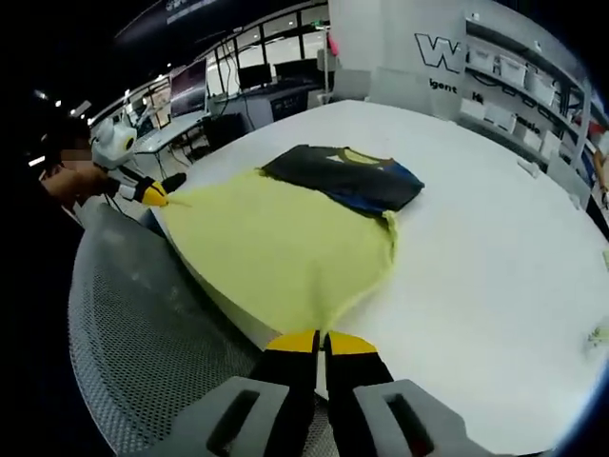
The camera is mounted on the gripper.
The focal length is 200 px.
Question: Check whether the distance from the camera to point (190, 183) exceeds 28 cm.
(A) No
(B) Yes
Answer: (B) Yes

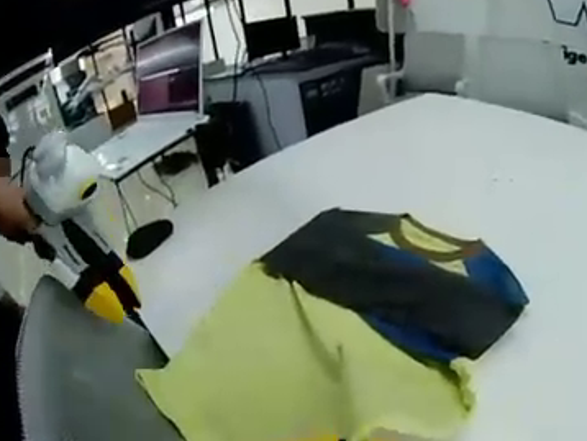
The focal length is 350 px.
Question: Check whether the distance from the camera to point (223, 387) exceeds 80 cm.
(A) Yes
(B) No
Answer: (B) No

